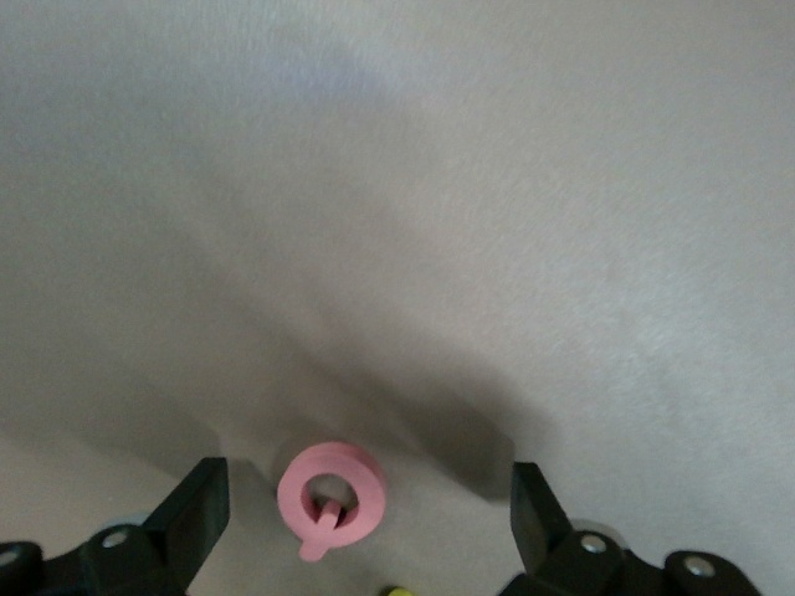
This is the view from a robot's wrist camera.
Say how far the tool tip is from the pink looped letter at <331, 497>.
1.6 cm from the fingertips.
